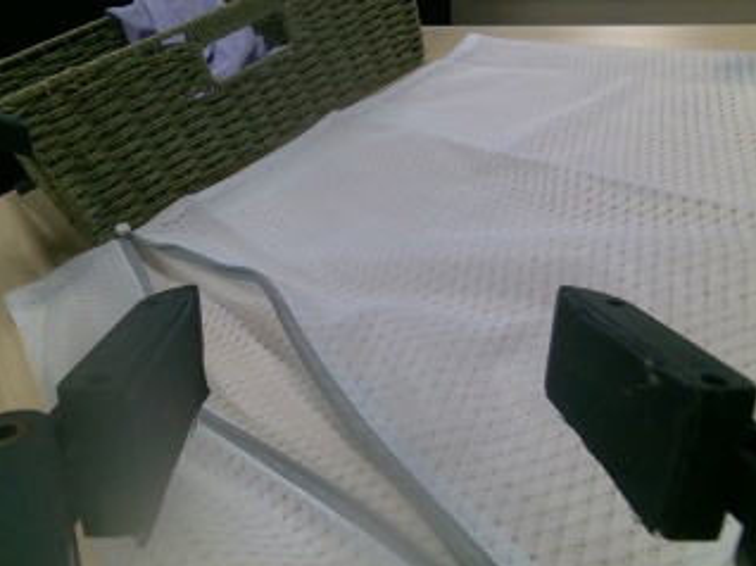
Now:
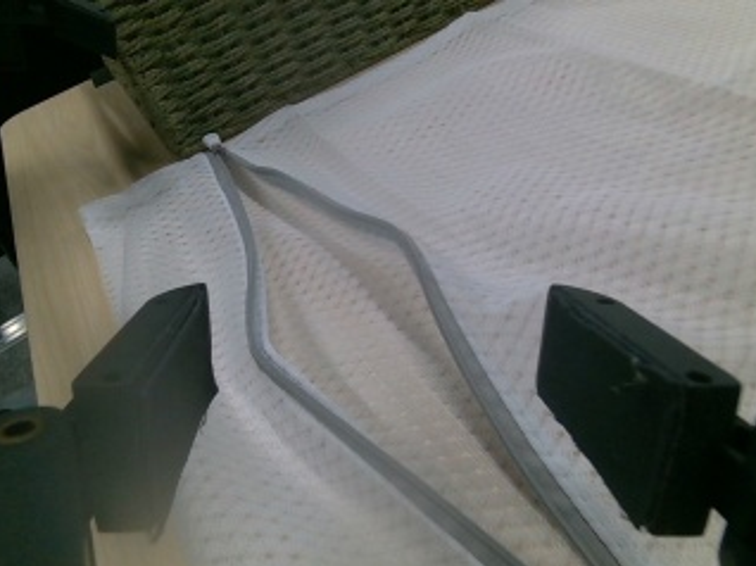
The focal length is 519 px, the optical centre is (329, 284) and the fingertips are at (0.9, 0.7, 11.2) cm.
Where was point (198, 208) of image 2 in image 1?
[110, 283]
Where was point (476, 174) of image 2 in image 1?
[335, 233]
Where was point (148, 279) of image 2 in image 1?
[67, 347]
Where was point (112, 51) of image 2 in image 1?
[28, 154]
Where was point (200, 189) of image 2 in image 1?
[112, 267]
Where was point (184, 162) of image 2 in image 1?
[98, 248]
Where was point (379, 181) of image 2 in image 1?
[260, 246]
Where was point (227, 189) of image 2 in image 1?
[134, 264]
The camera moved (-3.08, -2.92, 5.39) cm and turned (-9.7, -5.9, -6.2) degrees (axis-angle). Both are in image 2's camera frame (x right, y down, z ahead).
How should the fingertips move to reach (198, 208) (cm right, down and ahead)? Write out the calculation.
In image 1: (110, 283)
Lens distortion: small
With the camera's turn undone = (110, 283) rotated by (9.7, 5.9, 6.2) degrees = (173, 175)
Disparity in y = 175 - 208 = -33 px
Pixels from centre = 175 - 284 = -109 px
Depth = (focal length × move down - pixels from centre × move ahead) / disparity = (519 × (-2.92) - (-109) × 5.39) / (-33) = (-1515.48 - (-587.51)) / (-33) = -927.97 / (-33) = 28.1 cm
Right of the camera = (x - centre x) × depth / focal length = (198 - 329) × 28.1 / 519 = -7.1 cm
Down from the camera = (y - centre y) × depth / focal length = (208 - 284) × 28.1 / 519 = -4.1 cm
Offset = (right, down, depth) - fingertips = (-7.1, -4.1, 28.1) - (0.9, 0.7, 11.2) = (-8.0, -4.8, 16.9) cm
Between the fingers? no
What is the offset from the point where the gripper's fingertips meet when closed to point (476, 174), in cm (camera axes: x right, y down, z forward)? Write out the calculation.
In image 1: (335, 233)
Lens distortion: small
With the camera's turn undone = (335, 233) rotated by (9.7, 5.9, 6.2) degrees = (400, 145)
Disparity in x = 400 - 476 = -76 px
Pixels from centre = 400 - 329 = 71 px
Depth = (focal length × move right - pixels from centre × move ahead) / disparity = (519 × (-3.08) - 71 × 5.39) / (-76) = (-1598.52 - 382.69) / (-76) = -1981.21 / (-76) = 26.1 cm
Right of the camera = (x - centre x) × depth / focal length = (476 - 329) × 26.1 / 519 = 7.4 cm
Down from the camera = (y - centre y) × depth / focal length = (174 - 284) × 26.1 / 519 = -5.5 cm
Offset = (right, down, depth) - fingertips = (7.4, -5.5, 26.1) - (0.9, 0.7, 11.2) = (6.5, -6.2, 14.9) cm
Between the fingers? no
